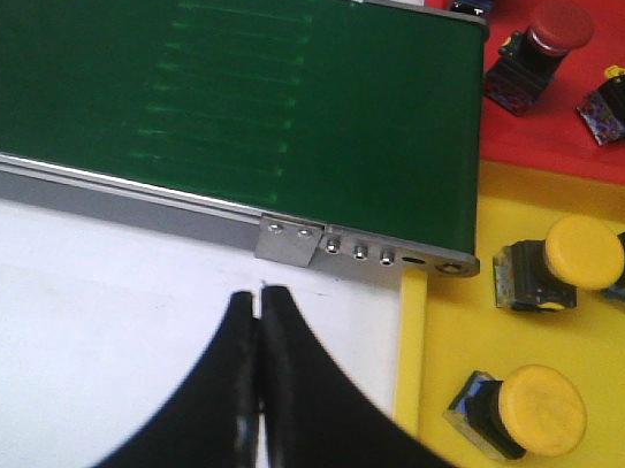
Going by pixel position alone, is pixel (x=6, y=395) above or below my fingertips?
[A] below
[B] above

[A]

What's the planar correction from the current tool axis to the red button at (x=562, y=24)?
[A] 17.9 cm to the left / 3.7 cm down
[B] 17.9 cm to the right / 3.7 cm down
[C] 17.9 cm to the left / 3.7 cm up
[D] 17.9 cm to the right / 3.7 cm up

[D]

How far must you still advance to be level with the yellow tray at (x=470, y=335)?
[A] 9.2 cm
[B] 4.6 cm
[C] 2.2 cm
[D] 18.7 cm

[D]

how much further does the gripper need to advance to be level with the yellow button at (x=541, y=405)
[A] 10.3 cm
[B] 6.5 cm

[A]

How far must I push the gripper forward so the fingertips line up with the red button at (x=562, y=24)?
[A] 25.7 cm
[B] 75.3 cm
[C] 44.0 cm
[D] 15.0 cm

[A]

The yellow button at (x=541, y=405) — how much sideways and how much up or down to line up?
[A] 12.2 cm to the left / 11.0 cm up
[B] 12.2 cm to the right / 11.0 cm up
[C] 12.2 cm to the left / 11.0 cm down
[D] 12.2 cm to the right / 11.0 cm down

[D]

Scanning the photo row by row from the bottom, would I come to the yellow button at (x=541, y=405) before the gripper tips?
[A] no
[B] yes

[B]

